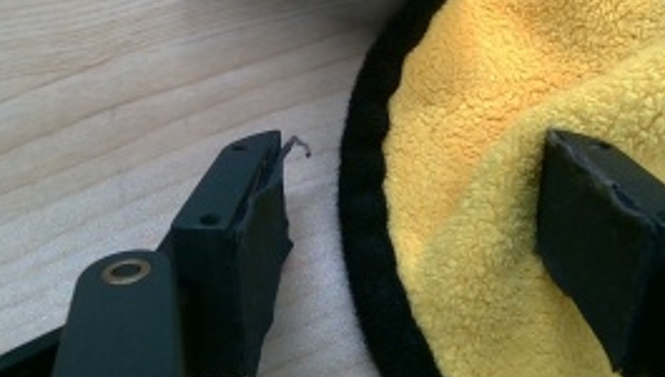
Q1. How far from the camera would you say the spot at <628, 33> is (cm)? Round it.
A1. I'd say 10 cm.

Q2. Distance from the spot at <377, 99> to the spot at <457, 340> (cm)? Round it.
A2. 5 cm

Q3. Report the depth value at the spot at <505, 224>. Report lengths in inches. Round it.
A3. About 4 in.

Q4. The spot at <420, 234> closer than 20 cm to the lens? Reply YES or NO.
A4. YES

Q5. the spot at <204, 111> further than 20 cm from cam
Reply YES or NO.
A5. NO

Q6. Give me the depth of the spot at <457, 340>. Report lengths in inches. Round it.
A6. It's roughly 3 in from the lens.

